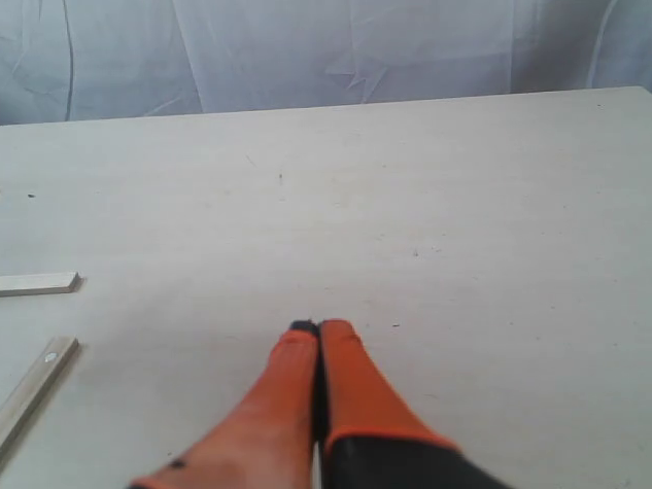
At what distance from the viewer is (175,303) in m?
0.39

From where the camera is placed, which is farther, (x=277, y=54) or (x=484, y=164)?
(x=277, y=54)

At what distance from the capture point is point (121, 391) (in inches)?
12.97

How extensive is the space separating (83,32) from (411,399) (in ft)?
2.36

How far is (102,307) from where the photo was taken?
39.4 cm

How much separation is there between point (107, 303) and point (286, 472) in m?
0.37

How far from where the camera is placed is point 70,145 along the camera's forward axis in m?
0.63

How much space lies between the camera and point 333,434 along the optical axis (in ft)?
0.29

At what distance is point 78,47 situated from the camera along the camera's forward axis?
0.76 meters

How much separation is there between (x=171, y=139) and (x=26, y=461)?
41.7 cm

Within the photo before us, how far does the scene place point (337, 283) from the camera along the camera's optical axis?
393 millimetres

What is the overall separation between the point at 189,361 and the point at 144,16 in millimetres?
577

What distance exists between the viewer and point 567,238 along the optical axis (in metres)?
0.42

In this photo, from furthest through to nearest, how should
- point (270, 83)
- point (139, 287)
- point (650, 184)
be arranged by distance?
point (270, 83)
point (650, 184)
point (139, 287)

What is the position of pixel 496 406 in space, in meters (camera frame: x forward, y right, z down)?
(0.302, 0.099, 0.094)

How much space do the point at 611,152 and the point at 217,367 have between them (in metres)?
0.44

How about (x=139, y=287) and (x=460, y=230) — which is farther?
(x=460, y=230)

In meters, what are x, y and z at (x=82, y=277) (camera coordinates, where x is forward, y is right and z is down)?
(0.424, -0.201, 0.027)

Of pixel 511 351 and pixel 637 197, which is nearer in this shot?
pixel 511 351

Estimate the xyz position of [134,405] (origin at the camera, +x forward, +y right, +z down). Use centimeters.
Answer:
(32.1, -11.9, 9.9)

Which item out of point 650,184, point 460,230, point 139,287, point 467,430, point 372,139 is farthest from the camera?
point 372,139

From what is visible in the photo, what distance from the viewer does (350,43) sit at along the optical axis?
723mm

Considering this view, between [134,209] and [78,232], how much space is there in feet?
0.18
